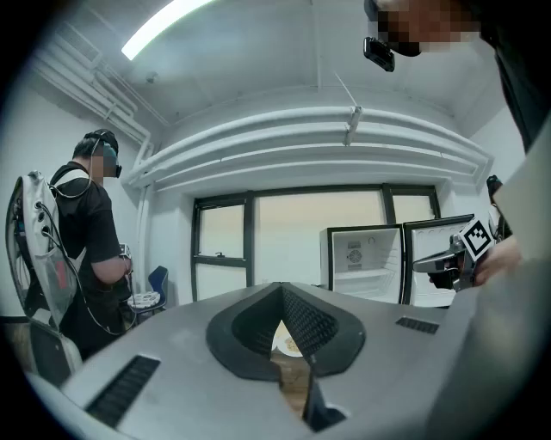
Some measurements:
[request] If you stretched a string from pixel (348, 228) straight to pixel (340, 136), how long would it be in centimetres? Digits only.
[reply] 82.6
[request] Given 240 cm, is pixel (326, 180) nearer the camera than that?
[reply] yep
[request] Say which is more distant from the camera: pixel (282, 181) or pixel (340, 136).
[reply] pixel (282, 181)
